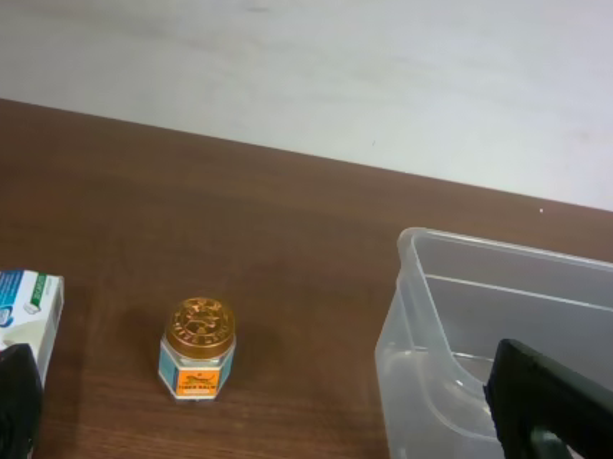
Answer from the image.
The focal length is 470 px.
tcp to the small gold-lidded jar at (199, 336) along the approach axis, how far about 12.6 centimeters
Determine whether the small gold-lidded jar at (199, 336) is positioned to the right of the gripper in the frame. no
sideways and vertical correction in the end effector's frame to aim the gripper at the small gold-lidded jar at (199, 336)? left 3.8 centimeters; down 10.6 centimeters
